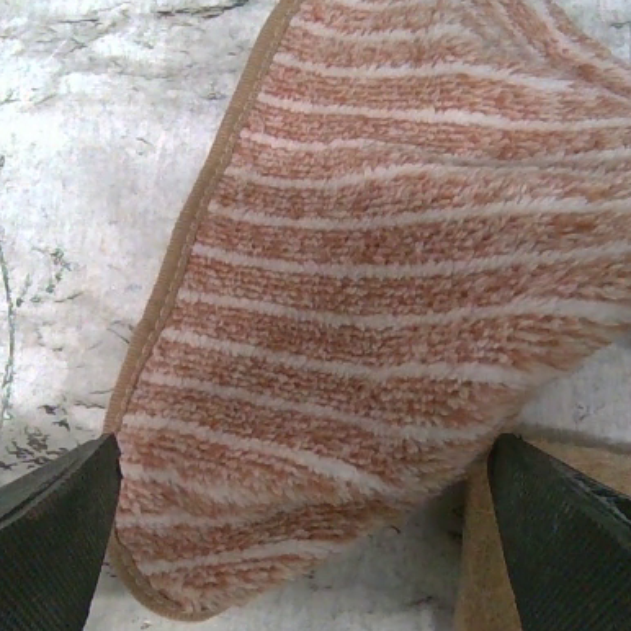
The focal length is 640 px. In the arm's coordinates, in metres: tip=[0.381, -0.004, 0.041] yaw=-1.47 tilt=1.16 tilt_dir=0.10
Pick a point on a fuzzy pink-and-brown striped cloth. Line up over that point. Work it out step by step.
Fuzzy pink-and-brown striped cloth: pixel (447, 196)
Spot straight below the gripper: (290, 457)
Error right in the image ≈ 0.036 m
Error up in the image ≈ 0.057 m
Image right, in the arm's axes = (cos(yaw), sin(yaw)) = (cos(-1.47), sin(-1.47)) = (0.101, -0.995)
Image up, in the arm's axes = (-sin(yaw), cos(yaw)) = (0.995, 0.101)
Move = error right · image right + error up · image up = 0.036 · (0.101, -0.995) + 0.057 · (0.995, 0.101) = (0.060, -0.030) m
Target = tip + move = (0.381, -0.004) + (0.060, -0.030) = (0.441, -0.034) m
Distance to move = √(0.060² + (-0.030)²) = 0.067 m
Lined up to begin with (within 0.02 m)? 0.067 ≥ 0.02, so no
